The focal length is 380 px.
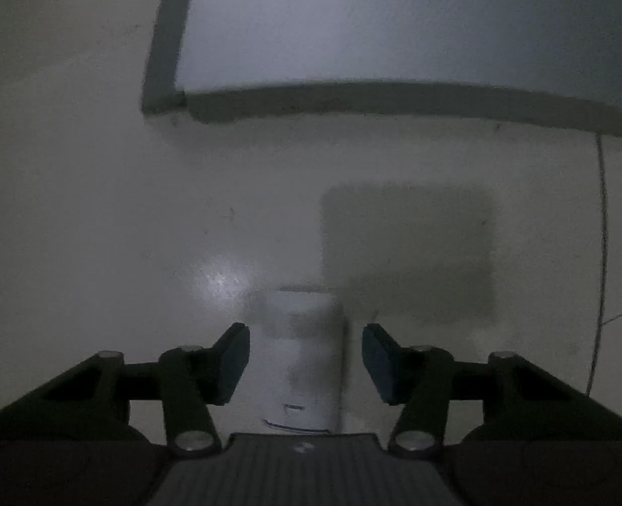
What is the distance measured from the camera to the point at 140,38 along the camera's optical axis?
240mm

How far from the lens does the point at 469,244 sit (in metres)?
0.205

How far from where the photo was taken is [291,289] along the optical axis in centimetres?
22.2

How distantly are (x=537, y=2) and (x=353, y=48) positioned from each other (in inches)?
5.01

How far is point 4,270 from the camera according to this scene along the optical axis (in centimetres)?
26.4

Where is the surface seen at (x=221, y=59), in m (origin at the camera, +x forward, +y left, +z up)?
(0.201, 0.054, 0.116)

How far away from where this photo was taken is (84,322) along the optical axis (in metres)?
0.244

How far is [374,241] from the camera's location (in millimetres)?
212

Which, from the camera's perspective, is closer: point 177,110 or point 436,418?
point 436,418

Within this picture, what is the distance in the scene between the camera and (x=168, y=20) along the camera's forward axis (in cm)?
21.3

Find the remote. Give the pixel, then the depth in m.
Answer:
[302, 358], 0.208 m

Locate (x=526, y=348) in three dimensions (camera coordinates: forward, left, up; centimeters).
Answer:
(20.4, -13.6, -6.0)

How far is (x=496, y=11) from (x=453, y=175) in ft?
0.351

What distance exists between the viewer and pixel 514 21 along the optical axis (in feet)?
0.552

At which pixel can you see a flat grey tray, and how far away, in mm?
[408, 4], 180 mm

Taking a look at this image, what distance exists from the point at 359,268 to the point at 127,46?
0.811ft

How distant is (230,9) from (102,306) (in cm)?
22.1

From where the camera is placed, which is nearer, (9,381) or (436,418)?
(436,418)
